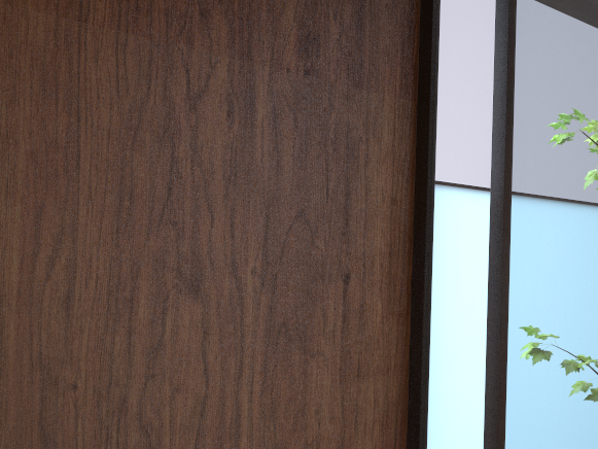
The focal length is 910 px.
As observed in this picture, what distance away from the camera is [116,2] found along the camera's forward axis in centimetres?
190

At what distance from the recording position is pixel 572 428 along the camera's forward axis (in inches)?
90.0

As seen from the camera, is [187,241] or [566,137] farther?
[566,137]

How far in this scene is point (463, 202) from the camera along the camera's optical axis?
254 centimetres

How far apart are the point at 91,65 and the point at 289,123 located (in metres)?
0.58

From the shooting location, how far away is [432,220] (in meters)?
2.61

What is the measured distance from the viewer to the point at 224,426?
212 cm

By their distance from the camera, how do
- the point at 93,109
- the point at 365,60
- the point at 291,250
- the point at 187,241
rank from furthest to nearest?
the point at 365,60
the point at 291,250
the point at 187,241
the point at 93,109

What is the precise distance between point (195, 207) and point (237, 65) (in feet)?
1.17

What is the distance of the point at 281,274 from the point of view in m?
2.25

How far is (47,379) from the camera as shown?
1789 mm

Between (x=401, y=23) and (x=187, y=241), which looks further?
(x=401, y=23)

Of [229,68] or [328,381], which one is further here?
[328,381]

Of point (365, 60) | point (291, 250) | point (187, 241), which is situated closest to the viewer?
point (187, 241)

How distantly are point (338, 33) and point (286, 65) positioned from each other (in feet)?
0.72

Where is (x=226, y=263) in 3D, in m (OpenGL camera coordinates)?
(-0.17, -0.09, -2.12)

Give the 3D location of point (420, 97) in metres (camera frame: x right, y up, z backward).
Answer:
(0.35, 0.37, -2.64)

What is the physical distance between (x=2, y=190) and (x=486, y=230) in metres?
1.32

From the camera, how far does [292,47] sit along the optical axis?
2274mm

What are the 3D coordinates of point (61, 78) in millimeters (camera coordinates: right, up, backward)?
(-469, 288, -1804)

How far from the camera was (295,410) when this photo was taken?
7.51 ft

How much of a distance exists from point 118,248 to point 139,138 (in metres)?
0.24

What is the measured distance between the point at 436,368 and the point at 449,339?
0.31 ft
